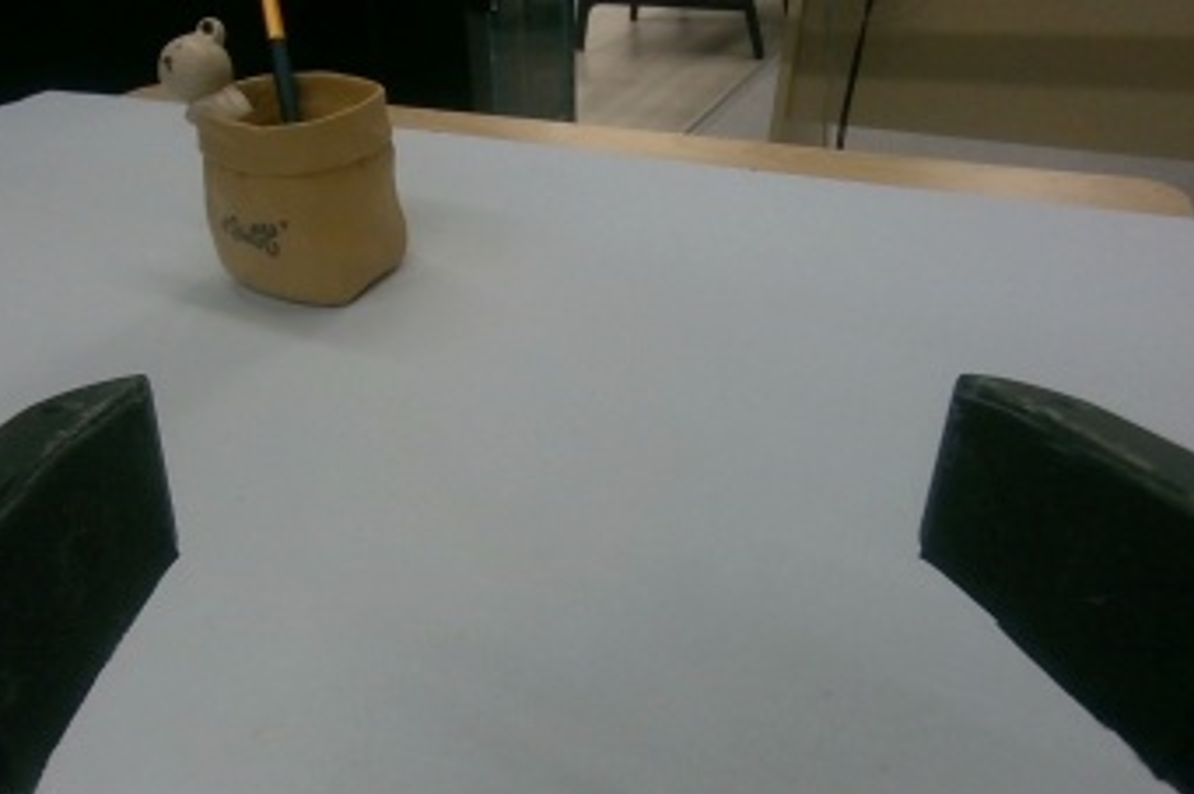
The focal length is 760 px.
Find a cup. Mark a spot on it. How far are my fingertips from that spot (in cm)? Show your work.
Where the fingertips would meet: at (553, 463), depth ≈ 11.2 cm
Cup: at (306, 215), depth ≈ 29.6 cm
Forward = object depth - fingertip depth = 29.6 - 11.2 = 18.4 cm
Right of the fingertips ≈ -8.1 cm
Down from the fingertips ≈ -8.6 cm
Straight-line distance = √(forward² + right² + down²) = √(18.4² + (-8.1)² + (-8.6)²) = 21.9 cm
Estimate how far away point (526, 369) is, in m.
0.276
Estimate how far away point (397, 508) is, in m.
0.225
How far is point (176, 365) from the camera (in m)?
0.298
